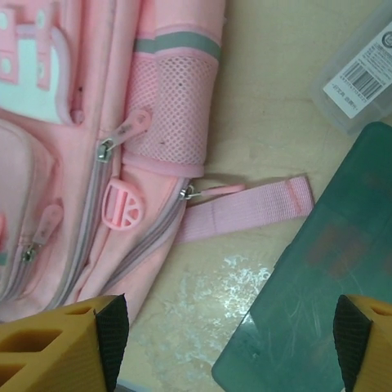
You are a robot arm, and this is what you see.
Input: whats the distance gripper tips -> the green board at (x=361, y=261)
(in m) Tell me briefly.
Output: Close to 0.112 meters.
